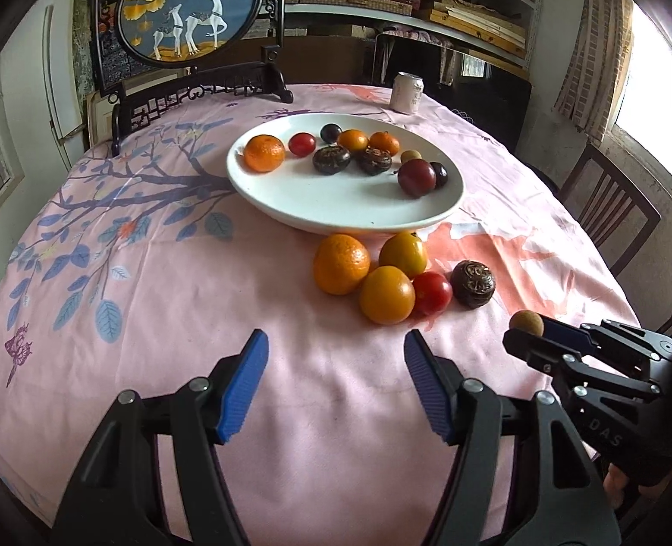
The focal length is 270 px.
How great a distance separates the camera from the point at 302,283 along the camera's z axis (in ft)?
0.63

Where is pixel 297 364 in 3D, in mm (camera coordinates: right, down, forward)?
(-24, 56, 155)

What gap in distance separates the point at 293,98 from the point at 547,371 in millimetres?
603

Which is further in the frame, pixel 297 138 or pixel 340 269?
pixel 297 138

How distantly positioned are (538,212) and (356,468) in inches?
14.98

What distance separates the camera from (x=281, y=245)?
0.700ft

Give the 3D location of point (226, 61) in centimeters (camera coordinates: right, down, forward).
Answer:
(-50.4, -96.6, 84.9)

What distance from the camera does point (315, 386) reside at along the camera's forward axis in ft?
0.48

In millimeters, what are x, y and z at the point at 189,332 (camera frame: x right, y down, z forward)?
(-99, 41, 158)

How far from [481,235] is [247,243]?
22.5cm

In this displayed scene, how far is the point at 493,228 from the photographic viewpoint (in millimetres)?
248

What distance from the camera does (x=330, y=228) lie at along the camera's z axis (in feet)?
0.60

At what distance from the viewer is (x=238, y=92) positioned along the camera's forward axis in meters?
0.47

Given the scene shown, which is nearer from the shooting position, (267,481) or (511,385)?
(267,481)

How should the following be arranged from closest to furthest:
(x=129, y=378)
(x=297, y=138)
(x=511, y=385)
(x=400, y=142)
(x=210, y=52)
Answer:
(x=129, y=378), (x=511, y=385), (x=297, y=138), (x=400, y=142), (x=210, y=52)

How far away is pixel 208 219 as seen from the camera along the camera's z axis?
0.23m

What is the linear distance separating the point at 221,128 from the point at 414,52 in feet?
9.61

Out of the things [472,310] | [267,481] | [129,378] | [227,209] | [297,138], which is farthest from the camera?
[297,138]

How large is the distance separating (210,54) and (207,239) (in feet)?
1.51

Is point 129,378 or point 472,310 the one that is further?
point 472,310

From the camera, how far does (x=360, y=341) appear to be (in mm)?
168

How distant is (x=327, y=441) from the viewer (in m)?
0.12

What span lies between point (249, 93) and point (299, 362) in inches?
23.12
